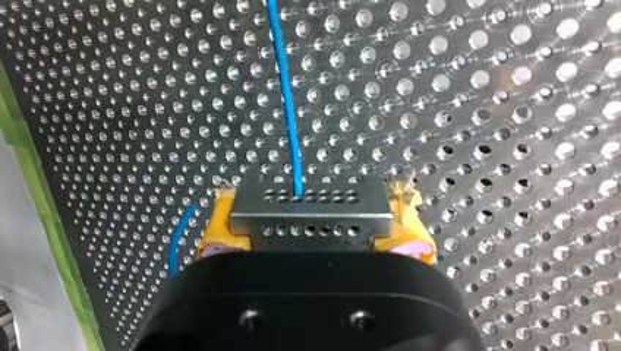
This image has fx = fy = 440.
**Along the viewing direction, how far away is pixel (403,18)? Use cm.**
24.0 cm.

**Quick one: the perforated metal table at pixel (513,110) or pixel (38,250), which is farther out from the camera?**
Pixel (38,250).

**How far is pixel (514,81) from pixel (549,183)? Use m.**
0.059 m.

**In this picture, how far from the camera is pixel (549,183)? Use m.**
0.237 m.

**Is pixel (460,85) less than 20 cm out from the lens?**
No.

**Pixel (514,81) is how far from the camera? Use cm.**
22.6 cm.

